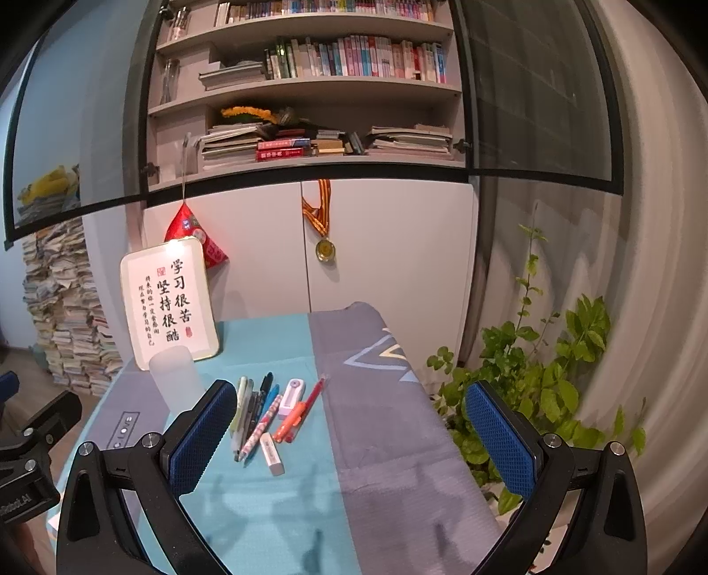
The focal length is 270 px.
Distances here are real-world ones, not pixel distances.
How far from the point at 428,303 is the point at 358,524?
29.75 inches

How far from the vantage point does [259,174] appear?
67.9 centimetres

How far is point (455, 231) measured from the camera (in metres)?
0.796

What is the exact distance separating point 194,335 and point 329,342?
27.0cm

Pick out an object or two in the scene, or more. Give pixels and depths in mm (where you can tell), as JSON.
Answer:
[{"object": "orange pen", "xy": [300, 410], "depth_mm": 347}, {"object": "pens", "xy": [254, 415], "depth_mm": 346}, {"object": "potted plant", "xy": [544, 367]}, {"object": "eraser", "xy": [271, 453], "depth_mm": 286}]

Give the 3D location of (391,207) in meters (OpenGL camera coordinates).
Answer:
(0.113, 0.272, -0.744)

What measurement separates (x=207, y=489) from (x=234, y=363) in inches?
10.36

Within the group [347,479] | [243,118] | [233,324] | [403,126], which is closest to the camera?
[347,479]

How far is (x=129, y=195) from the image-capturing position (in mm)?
563

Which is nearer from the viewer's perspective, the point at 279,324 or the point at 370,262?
the point at 279,324

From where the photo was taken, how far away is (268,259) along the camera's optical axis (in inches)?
29.97

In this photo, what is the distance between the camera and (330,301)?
2.753ft

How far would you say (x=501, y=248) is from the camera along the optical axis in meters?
0.797

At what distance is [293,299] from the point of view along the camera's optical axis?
0.821 metres

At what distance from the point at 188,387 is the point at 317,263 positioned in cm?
54.0

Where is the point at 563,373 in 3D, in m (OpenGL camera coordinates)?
(0.463, -0.157, -0.451)

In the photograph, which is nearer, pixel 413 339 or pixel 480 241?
pixel 480 241

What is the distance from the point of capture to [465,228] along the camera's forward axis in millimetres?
795
